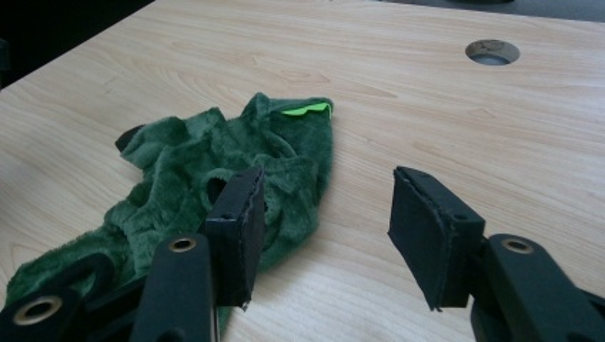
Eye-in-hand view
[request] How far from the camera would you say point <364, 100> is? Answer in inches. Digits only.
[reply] 12
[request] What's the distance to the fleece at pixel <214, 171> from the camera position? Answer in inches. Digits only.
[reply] 8
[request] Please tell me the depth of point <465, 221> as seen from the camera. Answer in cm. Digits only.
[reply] 7
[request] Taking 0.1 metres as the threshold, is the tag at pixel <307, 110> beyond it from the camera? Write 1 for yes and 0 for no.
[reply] 1
